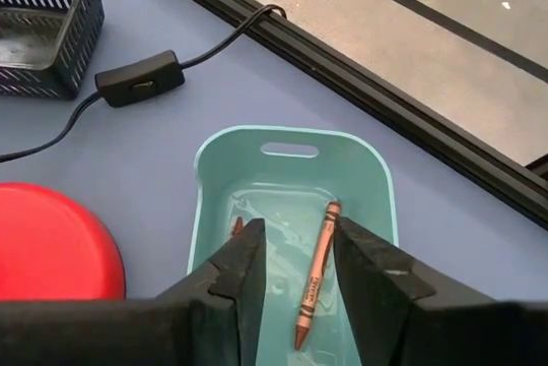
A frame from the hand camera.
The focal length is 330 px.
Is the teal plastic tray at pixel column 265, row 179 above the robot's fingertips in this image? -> Yes.
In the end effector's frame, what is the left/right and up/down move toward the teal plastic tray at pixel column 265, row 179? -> Left: 1.4 cm and down: 2.0 cm.
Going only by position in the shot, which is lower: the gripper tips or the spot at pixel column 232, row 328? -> The spot at pixel column 232, row 328.
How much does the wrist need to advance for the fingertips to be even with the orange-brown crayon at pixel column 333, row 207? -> About 10.4 cm.
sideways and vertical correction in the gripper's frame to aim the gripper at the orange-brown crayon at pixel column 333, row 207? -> Right: 3.1 cm and down: 3.7 cm.
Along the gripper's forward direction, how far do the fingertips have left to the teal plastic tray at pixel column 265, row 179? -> About 11.4 cm.
